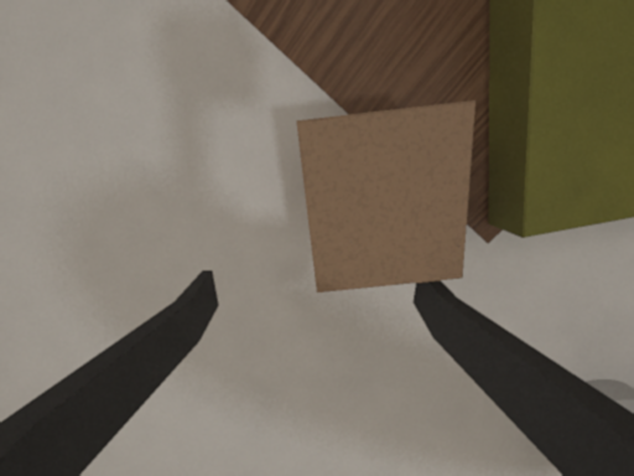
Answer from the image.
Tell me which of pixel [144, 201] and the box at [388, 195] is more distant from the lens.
pixel [144, 201]
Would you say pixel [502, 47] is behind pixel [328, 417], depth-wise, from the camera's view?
no
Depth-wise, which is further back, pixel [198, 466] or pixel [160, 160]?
pixel [198, 466]
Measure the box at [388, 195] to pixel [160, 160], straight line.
~13.8cm
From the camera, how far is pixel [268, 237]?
~17.4cm
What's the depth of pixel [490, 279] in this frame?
~18.6cm
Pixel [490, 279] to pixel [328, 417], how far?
~17.0cm
